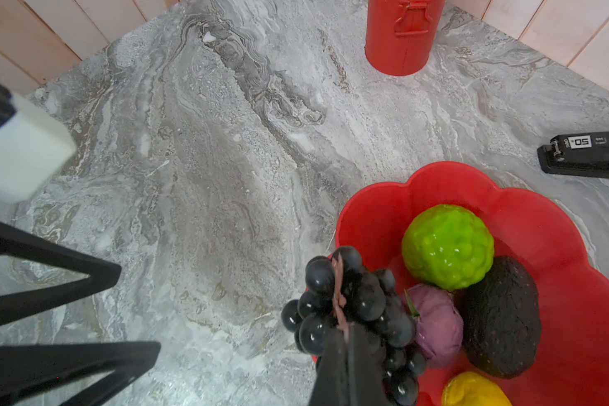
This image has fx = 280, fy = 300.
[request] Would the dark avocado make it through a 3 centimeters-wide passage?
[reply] No.
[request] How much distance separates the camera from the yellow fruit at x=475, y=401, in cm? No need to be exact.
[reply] 19
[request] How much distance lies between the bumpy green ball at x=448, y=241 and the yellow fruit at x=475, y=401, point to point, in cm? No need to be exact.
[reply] 10
